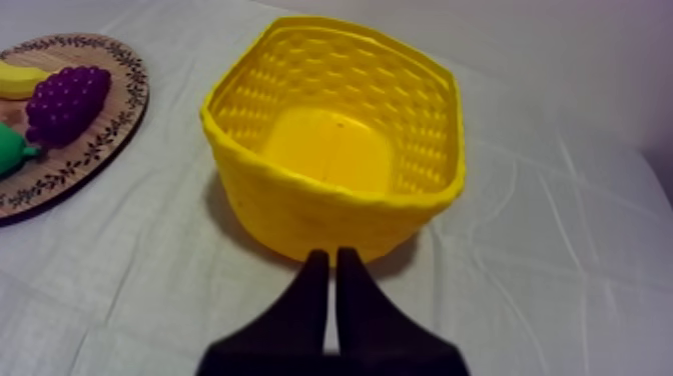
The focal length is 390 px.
- which of the basket @ (300, 205) and point (562, 33) does the camera see from farther away
- Point (562, 33)
- which of point (527, 202) and point (639, 25) does the camera see from farther away
- Point (639, 25)
- which of point (100, 174) and point (569, 285) does the camera see from farther away
- Point (569, 285)
